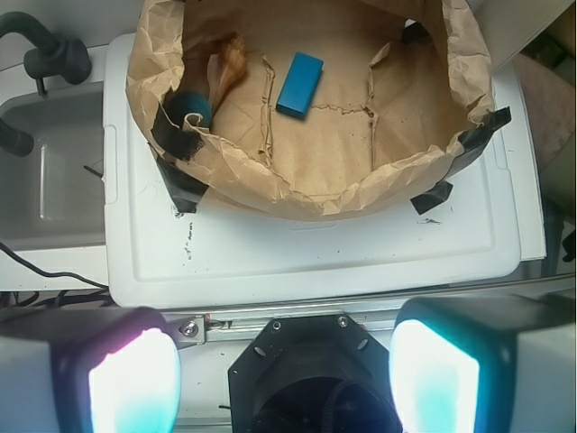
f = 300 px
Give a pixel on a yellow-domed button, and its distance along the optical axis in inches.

not visible

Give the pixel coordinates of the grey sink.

(50, 179)

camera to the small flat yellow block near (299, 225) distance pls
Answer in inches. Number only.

not in this picture

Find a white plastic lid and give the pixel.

(306, 249)

